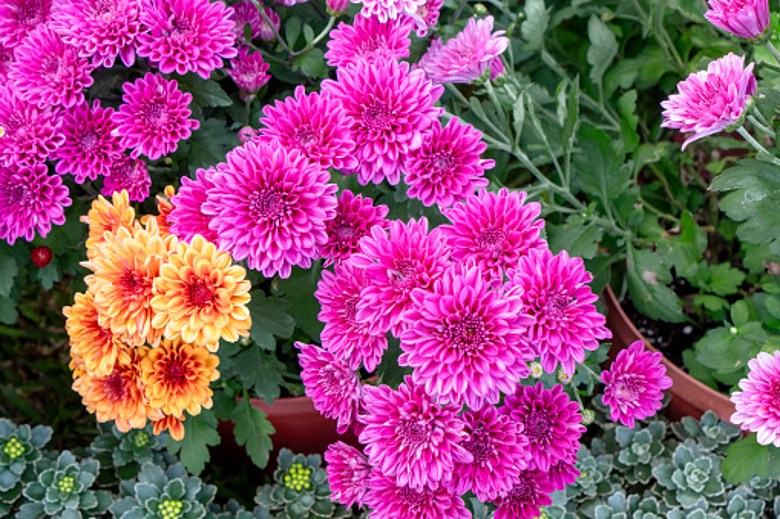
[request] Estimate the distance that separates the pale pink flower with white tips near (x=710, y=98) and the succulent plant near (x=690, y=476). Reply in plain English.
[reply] The straight-line distance between the pale pink flower with white tips near (x=710, y=98) and the succulent plant near (x=690, y=476) is 0.277 m.
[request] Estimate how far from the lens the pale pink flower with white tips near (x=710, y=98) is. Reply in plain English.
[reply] From the viewpoint of this photo, the pale pink flower with white tips near (x=710, y=98) is 0.572 m away.
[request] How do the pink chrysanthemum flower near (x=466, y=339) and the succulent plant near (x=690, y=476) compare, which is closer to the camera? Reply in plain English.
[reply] In the comparison between the pink chrysanthemum flower near (x=466, y=339) and the succulent plant near (x=690, y=476), the closer to the camera is the pink chrysanthemum flower.
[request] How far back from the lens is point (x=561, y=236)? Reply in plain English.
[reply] From where the picture was taken, point (x=561, y=236) is about 0.693 m away.
